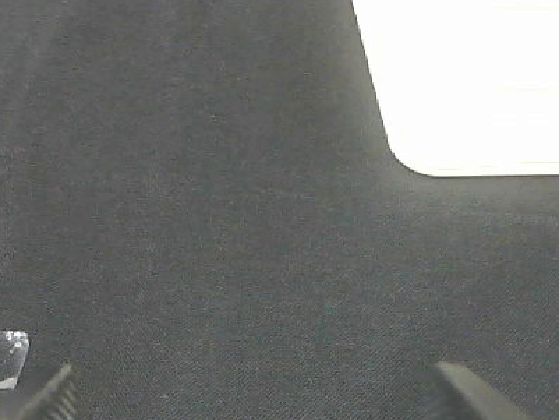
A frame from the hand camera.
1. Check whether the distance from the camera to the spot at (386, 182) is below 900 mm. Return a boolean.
True
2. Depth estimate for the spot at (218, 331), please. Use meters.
Maybe 0.402 m.
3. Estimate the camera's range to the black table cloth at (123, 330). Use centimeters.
Roughly 39.5 cm from the viewpoint.
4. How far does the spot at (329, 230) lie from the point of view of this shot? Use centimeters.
46.2 cm, roughly.
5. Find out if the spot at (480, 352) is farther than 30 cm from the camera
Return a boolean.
True
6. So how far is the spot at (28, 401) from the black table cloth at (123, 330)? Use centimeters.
approx 30.5 cm
